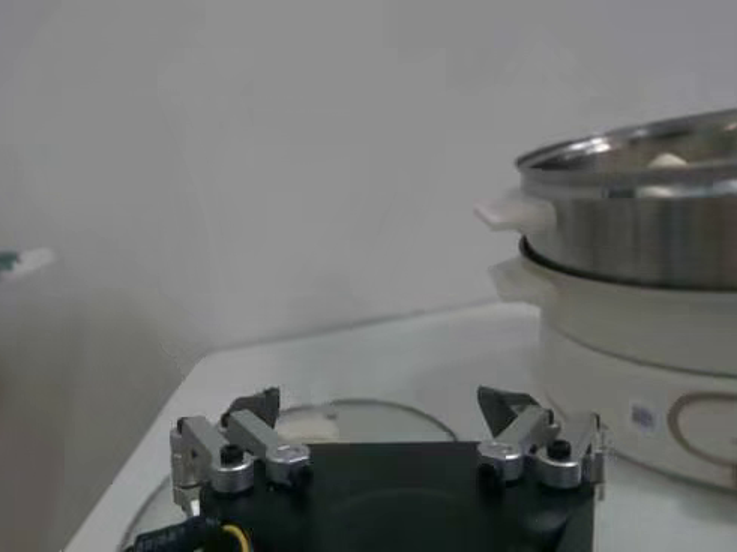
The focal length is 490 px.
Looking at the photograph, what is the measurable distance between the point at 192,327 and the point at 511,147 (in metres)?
0.516

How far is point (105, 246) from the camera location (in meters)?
0.680

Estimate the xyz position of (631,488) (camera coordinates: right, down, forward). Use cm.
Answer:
(18.4, 14.9, 34.7)

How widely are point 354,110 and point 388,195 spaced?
0.119 metres

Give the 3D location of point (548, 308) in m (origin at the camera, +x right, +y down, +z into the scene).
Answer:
(0.141, 0.025, 0.390)

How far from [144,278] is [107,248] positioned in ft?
0.213

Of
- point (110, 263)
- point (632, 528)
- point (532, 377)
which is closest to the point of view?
point (632, 528)

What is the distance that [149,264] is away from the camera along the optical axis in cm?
69.0

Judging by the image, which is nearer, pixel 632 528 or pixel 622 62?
pixel 632 528

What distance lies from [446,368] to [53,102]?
1.955 ft

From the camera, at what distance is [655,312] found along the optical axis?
310 mm

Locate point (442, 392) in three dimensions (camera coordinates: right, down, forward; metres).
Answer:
(0.076, 0.121, 0.514)

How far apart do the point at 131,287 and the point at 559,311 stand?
58.3cm

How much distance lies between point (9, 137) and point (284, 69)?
37.4 cm

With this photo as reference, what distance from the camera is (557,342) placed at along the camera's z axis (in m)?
0.400

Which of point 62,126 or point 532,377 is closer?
point 532,377

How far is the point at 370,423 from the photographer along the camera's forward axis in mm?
477

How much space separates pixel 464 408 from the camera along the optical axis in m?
0.477

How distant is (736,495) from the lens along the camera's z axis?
0.324 meters

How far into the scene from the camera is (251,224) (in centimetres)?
67.9

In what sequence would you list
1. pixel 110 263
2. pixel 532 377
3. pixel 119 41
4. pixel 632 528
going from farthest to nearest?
pixel 110 263
pixel 119 41
pixel 532 377
pixel 632 528

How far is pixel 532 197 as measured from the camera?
1.222 feet

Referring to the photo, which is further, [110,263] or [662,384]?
[110,263]
